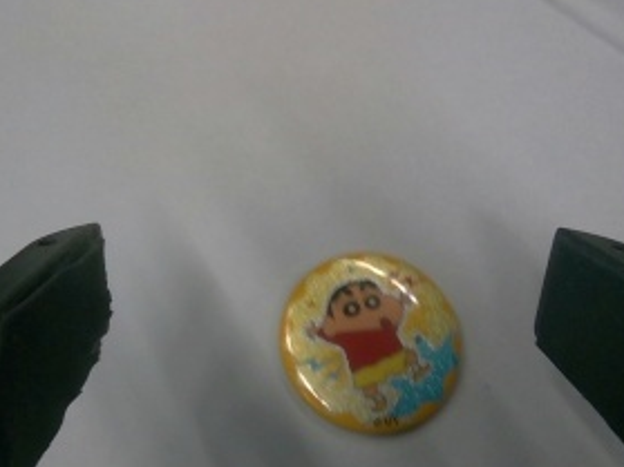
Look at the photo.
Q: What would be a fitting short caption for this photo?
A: Cartoon badge between gripper fingers
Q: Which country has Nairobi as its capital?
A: Kenya
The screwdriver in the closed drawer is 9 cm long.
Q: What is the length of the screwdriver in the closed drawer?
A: 9 cm
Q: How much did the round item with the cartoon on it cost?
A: I can't tell its price from the photo.
Q: Estimate the camera's range to point (546, 427).
A: It's 11.8 cm away.
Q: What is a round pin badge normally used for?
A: It is normally pinned to clothing or a bag as decoration.
Q: Which is further off, point (287, 177) or the badge at (372, 340)?
A: Farther: point (287, 177)
